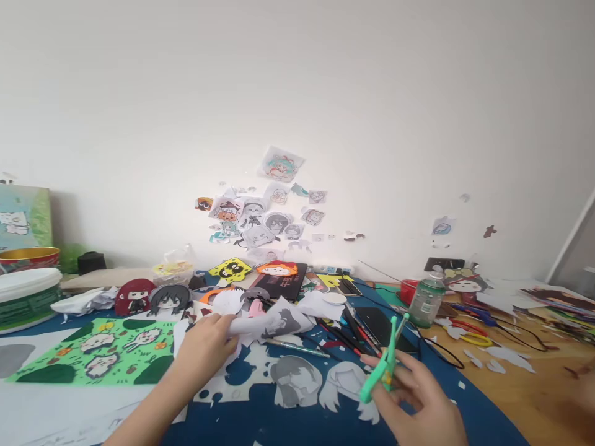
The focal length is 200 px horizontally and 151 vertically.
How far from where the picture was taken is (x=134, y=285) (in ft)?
1.614

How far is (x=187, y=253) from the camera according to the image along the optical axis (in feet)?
1.722

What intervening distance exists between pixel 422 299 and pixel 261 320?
0.483 m

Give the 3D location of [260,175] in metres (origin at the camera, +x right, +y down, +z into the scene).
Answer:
(-0.131, -0.217, 0.672)

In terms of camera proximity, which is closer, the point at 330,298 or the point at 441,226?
the point at 330,298

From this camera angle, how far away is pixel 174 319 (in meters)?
0.443

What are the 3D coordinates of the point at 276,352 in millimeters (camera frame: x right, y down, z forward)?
(-42, 338, 391)

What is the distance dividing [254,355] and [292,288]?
0.224 meters

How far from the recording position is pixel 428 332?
0.623 metres

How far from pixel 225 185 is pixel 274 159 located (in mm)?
206

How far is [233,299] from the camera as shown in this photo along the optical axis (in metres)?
0.528

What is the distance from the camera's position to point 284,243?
2.540ft

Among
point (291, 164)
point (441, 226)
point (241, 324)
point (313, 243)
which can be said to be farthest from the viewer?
point (441, 226)

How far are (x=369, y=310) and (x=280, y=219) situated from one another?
0.474m

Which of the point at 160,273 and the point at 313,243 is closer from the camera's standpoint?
the point at 160,273

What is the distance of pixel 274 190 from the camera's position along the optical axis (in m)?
0.705

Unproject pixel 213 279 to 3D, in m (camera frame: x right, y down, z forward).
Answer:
(-0.289, 0.256, 0.662)

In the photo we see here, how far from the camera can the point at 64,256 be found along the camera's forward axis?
0.642 metres

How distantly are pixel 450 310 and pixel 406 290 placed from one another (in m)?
0.175

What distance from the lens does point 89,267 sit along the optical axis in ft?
2.073

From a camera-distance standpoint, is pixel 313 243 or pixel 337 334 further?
pixel 313 243

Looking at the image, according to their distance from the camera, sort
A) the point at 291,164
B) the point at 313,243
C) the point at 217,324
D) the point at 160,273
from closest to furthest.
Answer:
the point at 217,324, the point at 160,273, the point at 291,164, the point at 313,243

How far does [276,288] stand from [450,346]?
0.499m
